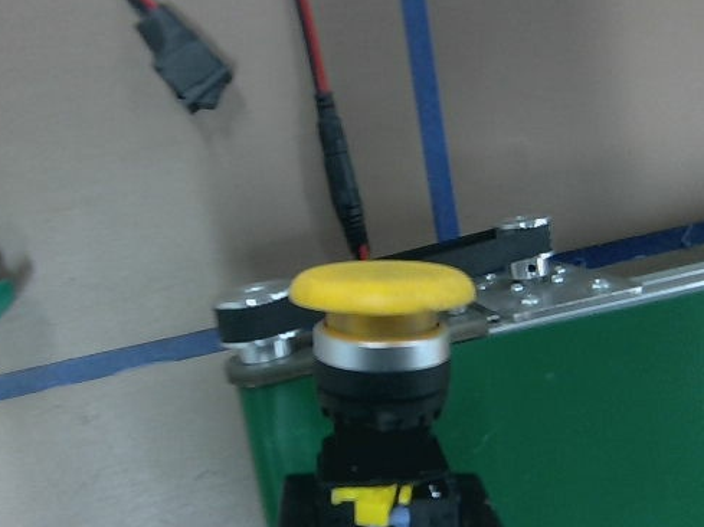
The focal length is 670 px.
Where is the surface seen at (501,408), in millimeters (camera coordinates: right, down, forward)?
(48, 46, 215)

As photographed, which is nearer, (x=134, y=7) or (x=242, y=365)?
(x=242, y=365)

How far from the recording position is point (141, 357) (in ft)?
0.862

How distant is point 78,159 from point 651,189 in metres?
0.235

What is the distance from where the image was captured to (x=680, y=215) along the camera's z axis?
295 mm

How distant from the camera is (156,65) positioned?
238 millimetres

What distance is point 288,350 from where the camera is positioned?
20.2 cm

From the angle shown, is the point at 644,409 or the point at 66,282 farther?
the point at 66,282

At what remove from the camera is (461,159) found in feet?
0.901

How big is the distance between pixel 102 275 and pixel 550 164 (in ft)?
0.613

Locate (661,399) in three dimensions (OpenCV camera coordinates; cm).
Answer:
(10.3, 4.5, 22.5)

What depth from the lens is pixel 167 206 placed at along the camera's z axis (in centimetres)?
25.7

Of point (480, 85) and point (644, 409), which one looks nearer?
point (644, 409)

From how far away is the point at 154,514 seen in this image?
27.2 cm

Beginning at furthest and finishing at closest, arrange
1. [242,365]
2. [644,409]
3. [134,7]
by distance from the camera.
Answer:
1. [134,7]
2. [644,409]
3. [242,365]

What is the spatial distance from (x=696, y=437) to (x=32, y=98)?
0.263 metres

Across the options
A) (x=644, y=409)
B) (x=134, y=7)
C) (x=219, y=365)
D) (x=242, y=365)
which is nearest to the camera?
(x=242, y=365)

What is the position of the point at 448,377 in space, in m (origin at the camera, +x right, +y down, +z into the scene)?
(0.020, 0.024, 0.142)

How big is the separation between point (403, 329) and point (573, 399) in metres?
0.108

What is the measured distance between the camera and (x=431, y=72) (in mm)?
268

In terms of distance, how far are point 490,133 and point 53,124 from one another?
0.170 m

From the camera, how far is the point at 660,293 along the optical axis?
0.220m

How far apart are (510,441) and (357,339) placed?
10.5cm
